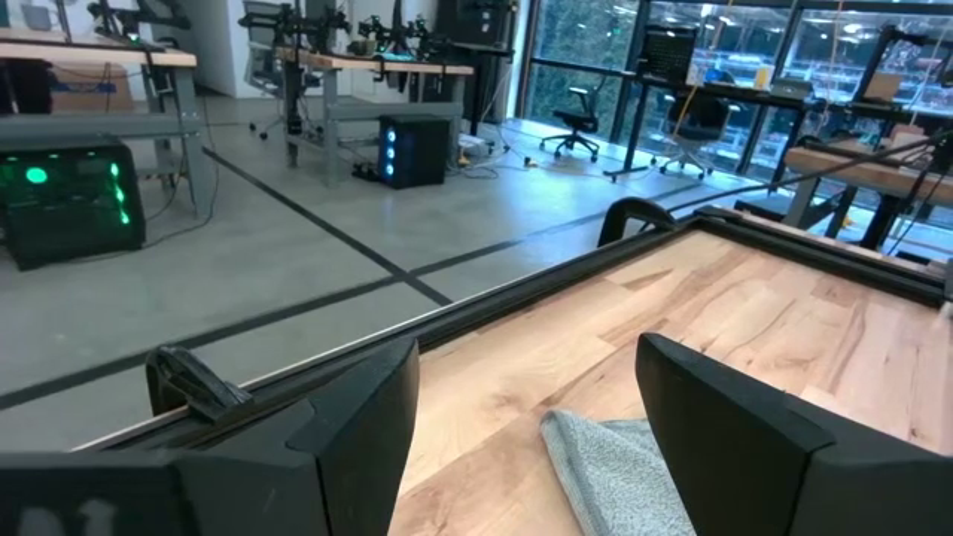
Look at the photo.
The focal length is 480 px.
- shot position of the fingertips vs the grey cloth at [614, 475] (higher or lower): higher
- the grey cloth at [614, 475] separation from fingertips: 0.196 m
